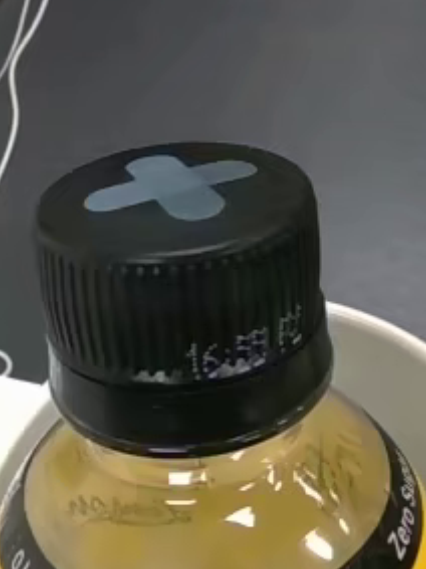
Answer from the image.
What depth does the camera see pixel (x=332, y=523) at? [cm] 10.1 cm
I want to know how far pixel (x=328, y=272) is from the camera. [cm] 125.7 cm
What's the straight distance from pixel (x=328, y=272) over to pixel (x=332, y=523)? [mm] 1170 mm
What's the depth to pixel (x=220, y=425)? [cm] 9.3 cm
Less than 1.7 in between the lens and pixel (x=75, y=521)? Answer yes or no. no
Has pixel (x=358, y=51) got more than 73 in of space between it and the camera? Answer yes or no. no
